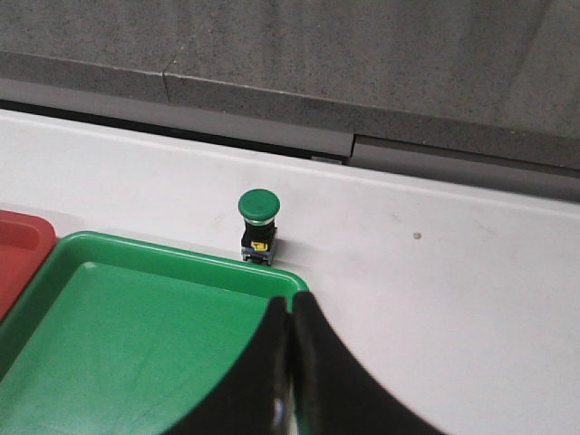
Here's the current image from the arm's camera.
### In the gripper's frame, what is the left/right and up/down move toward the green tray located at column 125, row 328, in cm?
The sideways and vertical offset from the gripper's axis to the green tray located at column 125, row 328 is 14.9 cm to the left and 17.2 cm down.

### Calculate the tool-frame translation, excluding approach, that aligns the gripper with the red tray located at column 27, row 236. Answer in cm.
To line the gripper up with the red tray located at column 27, row 236 in its own frame, it should move 26.1 cm to the left and 11.2 cm down.

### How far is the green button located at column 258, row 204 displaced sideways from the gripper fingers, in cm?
3.1 cm to the left to line up with the green button located at column 258, row 204.

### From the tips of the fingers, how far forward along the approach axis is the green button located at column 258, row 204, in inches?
11.1 in ahead.

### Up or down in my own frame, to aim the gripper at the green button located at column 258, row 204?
To aim directly at the green button located at column 258, row 204, the end effector must shift, in its own frame, down.

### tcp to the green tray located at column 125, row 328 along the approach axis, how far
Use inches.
The green tray located at column 125, row 328: 9.4 in.

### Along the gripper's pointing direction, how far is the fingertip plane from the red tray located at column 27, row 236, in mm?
Roughly 306 mm.

